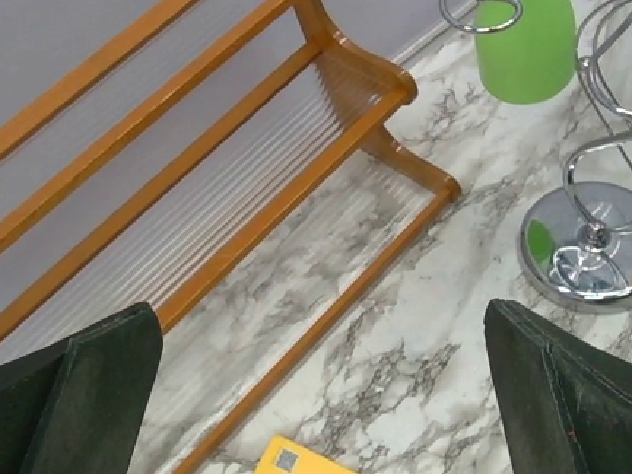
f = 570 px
Can you tell me which is farther away, pixel x=145, y=137 or pixel x=232, y=34?

Pixel x=145, y=137.

Find the depth of pixel x=381, y=191.

~0.684 m.

I'd like the distance from the camera to pixel x=470, y=371.

~0.544 m.

Find the distance between pixel x=244, y=279 and the camera.

~0.674 m.

Checking: how far is pixel x=394, y=394 from my camera right now?

~0.553 m.

Estimate the distance between the camera and pixel x=304, y=241.

~0.678 m.

